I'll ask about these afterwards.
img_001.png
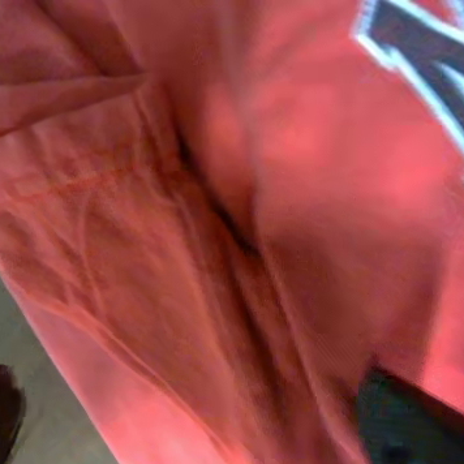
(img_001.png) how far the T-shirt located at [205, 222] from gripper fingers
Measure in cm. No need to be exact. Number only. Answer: 5
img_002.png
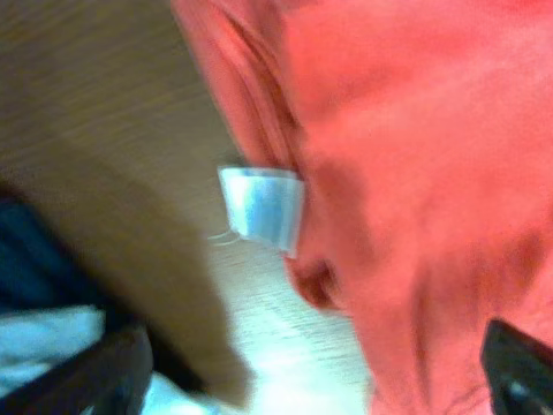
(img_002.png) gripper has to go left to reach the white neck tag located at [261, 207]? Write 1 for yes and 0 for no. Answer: 1
